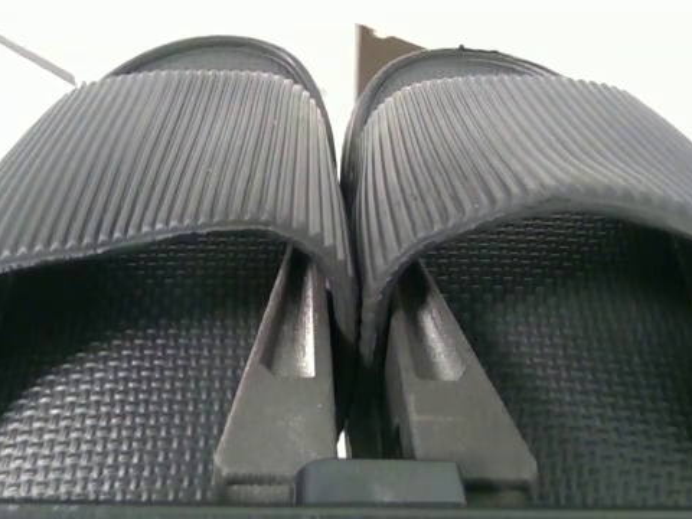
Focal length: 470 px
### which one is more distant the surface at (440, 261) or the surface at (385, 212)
the surface at (440, 261)

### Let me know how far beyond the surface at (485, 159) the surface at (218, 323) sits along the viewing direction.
about 2.6 centimeters

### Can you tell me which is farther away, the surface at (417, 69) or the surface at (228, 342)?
the surface at (417, 69)

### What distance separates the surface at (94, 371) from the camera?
about 9.0 centimeters

